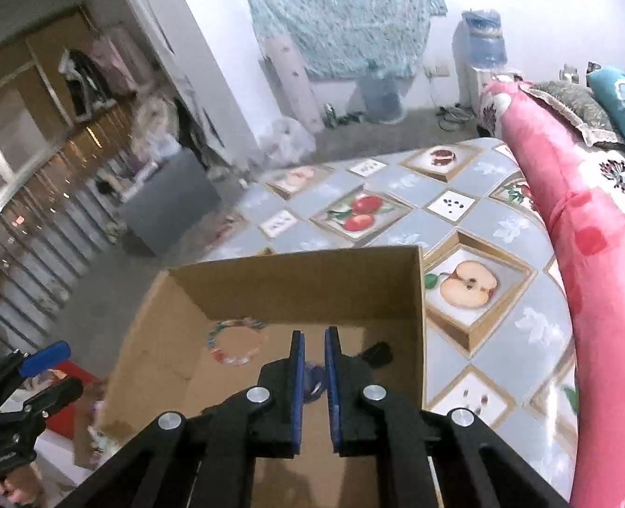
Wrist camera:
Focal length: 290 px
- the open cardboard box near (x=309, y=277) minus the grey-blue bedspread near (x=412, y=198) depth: -15.1 cm
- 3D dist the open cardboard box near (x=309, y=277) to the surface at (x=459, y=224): 23.3 cm
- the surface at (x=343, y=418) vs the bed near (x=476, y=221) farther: the bed near (x=476, y=221)
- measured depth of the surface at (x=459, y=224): 36.6 cm
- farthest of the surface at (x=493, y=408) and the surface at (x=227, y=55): the surface at (x=227, y=55)
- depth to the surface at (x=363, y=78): 173.6 cm
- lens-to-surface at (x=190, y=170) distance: 152.5 cm
